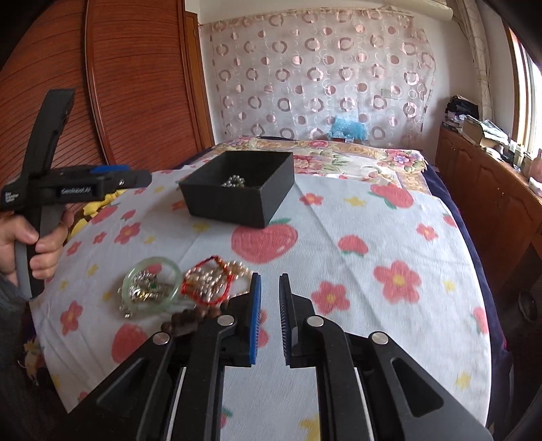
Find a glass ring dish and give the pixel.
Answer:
(151, 283)

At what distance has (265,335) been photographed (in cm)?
15.6

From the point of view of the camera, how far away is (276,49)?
1467 mm

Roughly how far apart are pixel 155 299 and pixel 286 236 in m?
0.163

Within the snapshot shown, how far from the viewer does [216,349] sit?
6.2cm

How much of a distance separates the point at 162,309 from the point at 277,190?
0.199m

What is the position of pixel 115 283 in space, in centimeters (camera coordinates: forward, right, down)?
(20.6, -19.8, 6.9)

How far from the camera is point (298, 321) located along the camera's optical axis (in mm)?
83

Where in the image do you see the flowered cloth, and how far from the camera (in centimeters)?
(373,305), 16.3 centimeters

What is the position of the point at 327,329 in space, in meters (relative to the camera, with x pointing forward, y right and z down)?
(0.073, 0.022, 0.040)

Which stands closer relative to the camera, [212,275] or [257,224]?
[212,275]

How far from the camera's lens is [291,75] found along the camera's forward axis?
161.9 cm

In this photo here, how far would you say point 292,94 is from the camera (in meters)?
1.747

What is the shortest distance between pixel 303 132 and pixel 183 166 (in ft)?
4.512

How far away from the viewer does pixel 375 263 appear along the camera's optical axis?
200 millimetres

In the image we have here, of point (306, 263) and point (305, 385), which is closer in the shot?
point (305, 385)

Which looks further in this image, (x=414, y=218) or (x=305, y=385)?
(x=414, y=218)

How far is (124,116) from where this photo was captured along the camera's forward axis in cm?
73.5

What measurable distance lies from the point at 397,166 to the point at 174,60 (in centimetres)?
151.7
